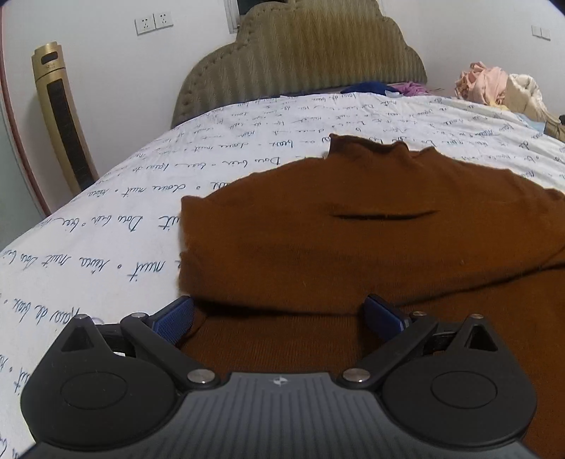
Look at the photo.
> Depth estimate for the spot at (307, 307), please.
Its depth is about 5.8 inches.
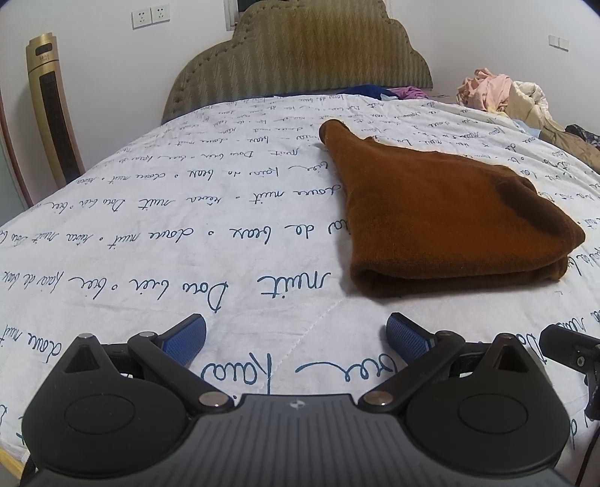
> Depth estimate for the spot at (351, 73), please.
Its depth is about 58.2 inches.
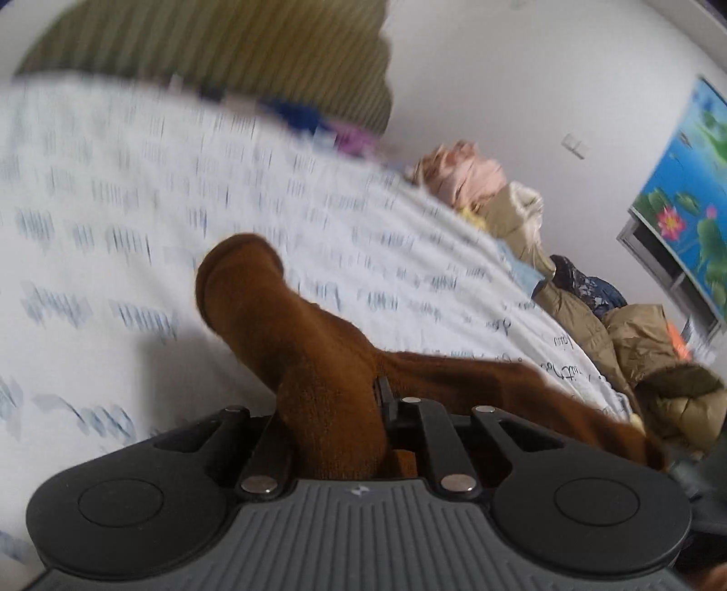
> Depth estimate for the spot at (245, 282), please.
Its depth is about 4.6 inches.
